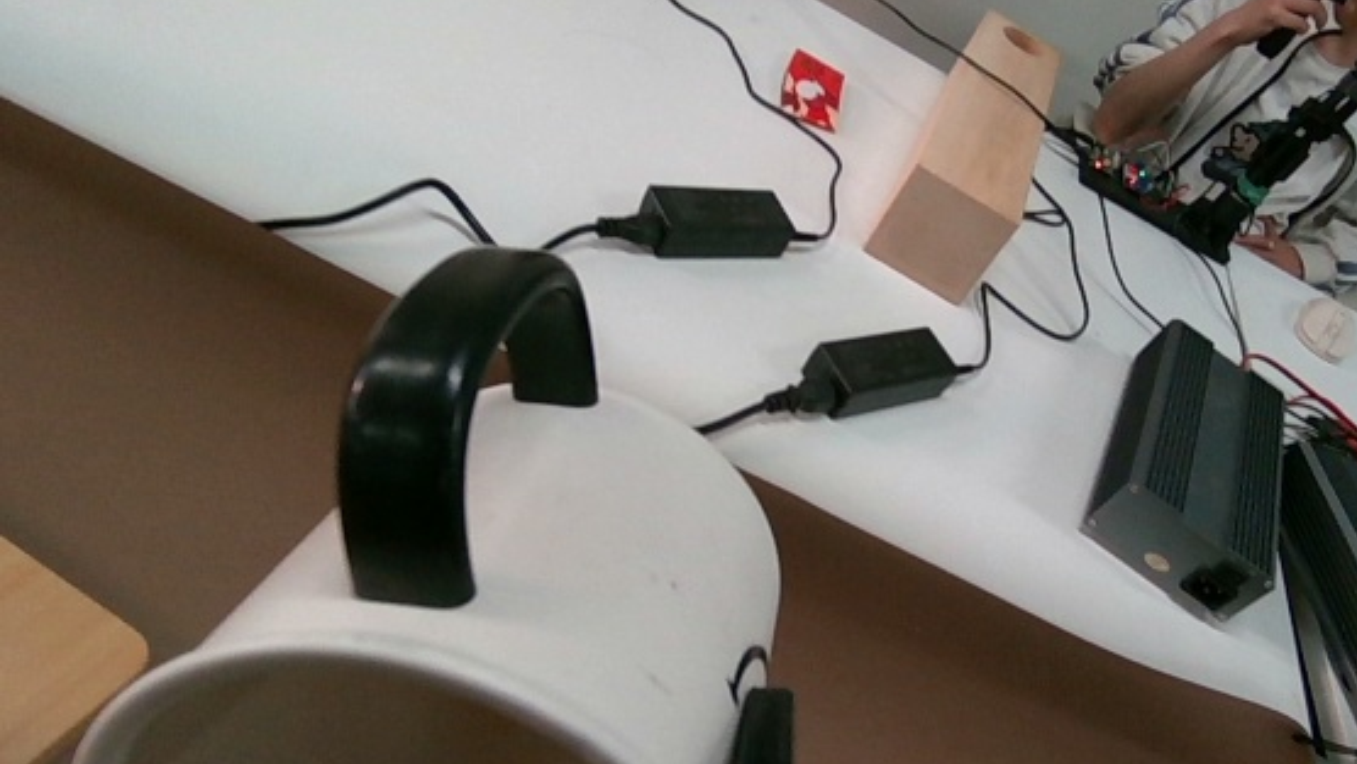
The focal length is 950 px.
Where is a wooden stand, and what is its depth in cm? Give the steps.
Position in the image: (957, 208)
Endpoints: (924, 133), (1029, 184)
Apparent span = √((1029 − 924)² + (184 − 133)²) = 117 px
Real span ≈ 9.8 cm
Depth = focal length × real span / apparent span = 950 × 9.8 / 117 = 79.6 cm
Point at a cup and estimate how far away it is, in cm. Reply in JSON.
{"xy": [528, 611], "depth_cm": 11.9}
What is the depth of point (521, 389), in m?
0.159
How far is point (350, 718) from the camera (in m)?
0.161
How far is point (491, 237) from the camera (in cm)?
59.8
